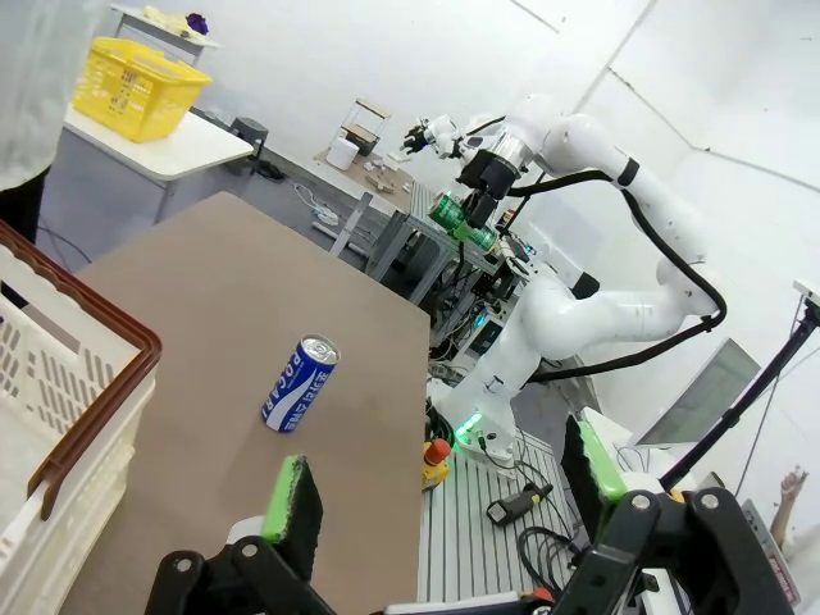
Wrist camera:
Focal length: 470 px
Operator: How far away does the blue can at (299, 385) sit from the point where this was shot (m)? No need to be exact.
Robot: 0.53
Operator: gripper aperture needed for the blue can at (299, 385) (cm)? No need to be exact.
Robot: 5
